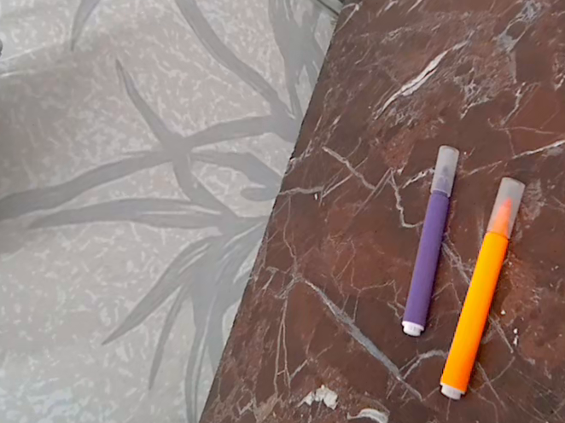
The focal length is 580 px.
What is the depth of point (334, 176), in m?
0.602
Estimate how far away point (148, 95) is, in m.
0.690
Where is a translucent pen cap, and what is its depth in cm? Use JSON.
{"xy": [510, 192], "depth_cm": 37.7}
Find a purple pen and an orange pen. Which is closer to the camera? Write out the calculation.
Purple pen: pixel (425, 267), depth ≈ 41.3 cm
Orange pen: pixel (482, 288), depth ≈ 36.1 cm
Comparison: 36.1 < 41.3
Answer: orange pen
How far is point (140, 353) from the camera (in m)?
0.661
